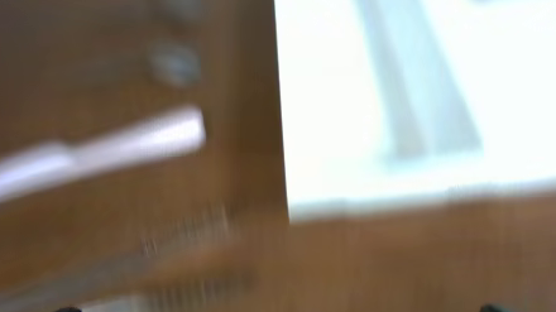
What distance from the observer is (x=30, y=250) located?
9.73 inches

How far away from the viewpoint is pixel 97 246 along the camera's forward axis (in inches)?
9.46

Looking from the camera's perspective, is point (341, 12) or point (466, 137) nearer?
point (466, 137)

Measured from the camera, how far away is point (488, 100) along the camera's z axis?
0.255 m

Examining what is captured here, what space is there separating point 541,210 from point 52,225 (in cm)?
28.2

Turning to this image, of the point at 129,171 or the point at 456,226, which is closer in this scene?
the point at 456,226

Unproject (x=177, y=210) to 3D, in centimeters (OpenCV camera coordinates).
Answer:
(-6.0, 3.3, 24.6)

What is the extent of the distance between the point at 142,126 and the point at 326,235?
0.158 meters

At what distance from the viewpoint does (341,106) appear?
0.274 metres

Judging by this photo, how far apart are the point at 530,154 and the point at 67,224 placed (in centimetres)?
25.8

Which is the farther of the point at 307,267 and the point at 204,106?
the point at 204,106

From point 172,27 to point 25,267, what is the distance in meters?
0.225

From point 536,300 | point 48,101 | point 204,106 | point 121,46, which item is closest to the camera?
point 536,300

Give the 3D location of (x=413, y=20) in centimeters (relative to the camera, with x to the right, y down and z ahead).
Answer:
(10.2, -10.1, 31.4)

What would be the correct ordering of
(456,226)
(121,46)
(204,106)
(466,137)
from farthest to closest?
(121,46) → (204,106) → (466,137) → (456,226)

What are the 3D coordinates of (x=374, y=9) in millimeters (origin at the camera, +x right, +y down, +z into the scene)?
(76, -115, 331)

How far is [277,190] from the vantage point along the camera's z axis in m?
0.243

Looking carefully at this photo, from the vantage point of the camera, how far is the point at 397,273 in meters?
0.200

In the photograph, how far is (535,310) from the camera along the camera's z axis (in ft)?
0.585

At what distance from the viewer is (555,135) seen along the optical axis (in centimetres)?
23.1

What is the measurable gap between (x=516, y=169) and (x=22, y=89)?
0.370 metres

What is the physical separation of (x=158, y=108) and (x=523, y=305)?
10.13 inches

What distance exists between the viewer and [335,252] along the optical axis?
0.212 metres
